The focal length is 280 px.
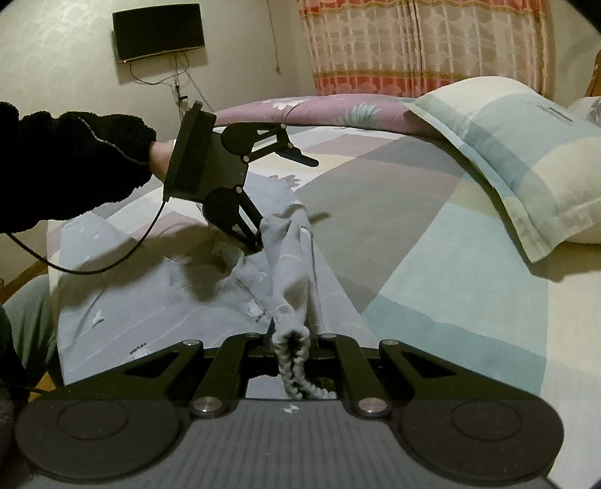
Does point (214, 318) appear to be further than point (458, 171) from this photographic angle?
No

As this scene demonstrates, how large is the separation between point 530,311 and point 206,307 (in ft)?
1.05

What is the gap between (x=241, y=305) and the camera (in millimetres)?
260

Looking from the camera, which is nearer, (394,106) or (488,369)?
(488,369)

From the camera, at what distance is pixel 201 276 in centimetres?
30.1

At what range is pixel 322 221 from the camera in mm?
379

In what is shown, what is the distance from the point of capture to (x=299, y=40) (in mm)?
2302

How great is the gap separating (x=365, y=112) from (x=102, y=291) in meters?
0.90

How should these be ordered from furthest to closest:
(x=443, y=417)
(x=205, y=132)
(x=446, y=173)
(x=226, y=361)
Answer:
(x=446, y=173) > (x=205, y=132) > (x=226, y=361) > (x=443, y=417)

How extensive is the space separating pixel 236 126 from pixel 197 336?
239 mm

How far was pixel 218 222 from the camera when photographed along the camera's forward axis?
0.31m

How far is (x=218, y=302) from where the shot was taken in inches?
10.53

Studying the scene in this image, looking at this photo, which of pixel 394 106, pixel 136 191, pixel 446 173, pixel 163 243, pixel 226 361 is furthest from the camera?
pixel 394 106

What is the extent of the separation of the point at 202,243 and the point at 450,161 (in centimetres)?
53.5

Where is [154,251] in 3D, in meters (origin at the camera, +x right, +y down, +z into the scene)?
(-0.201, -0.010, 0.374)

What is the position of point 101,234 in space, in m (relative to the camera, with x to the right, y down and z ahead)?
(-0.388, -0.049, 0.470)

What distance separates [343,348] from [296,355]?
1.8 centimetres

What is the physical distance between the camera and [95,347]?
0.23 m

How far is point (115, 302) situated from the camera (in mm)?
288

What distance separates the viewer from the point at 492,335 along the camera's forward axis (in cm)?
18.8

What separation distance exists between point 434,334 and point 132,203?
25.73 inches

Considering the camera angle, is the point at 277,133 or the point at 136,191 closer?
the point at 277,133

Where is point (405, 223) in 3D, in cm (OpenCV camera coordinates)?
(14.9, -4.6, 34.8)
